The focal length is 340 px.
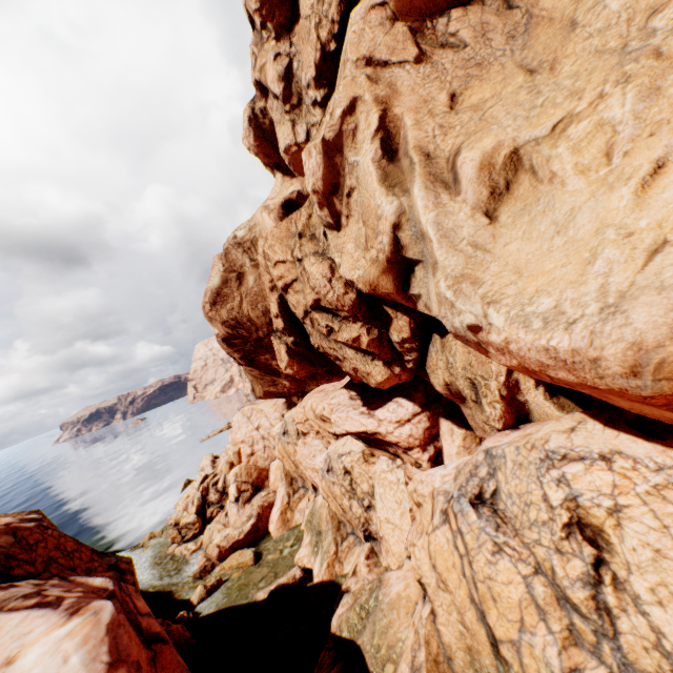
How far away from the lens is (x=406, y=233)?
866 cm

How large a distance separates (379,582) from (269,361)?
19.4 m

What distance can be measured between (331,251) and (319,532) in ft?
68.9

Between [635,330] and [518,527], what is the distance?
565 centimetres

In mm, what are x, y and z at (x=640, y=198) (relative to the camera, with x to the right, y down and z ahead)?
(4661, -2117, 5152)

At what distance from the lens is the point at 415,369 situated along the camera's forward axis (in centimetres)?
1328

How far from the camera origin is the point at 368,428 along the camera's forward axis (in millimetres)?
17203

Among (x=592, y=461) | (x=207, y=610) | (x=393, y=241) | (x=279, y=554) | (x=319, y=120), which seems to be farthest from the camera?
(x=279, y=554)

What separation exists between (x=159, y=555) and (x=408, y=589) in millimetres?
33421

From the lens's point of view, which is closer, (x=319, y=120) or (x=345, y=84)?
(x=345, y=84)

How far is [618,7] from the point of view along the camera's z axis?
7.45m

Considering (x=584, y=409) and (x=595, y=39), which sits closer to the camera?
(x=595, y=39)

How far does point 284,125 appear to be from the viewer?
1506 cm

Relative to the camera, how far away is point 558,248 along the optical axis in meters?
5.75

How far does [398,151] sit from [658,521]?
32.5 ft

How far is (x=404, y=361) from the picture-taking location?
41.7 ft

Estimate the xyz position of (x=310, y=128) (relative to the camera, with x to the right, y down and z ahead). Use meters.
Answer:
(-1.11, -8.95, 14.50)

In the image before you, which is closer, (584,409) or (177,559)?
(584,409)

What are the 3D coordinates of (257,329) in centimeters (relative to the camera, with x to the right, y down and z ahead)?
(-627, -54, 2658)

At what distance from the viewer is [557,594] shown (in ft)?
21.8

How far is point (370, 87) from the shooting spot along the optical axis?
9.66 m

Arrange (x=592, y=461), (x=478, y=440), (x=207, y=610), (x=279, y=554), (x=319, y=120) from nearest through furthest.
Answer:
(x=592, y=461) → (x=319, y=120) → (x=478, y=440) → (x=207, y=610) → (x=279, y=554)

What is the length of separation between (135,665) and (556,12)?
19.5 meters
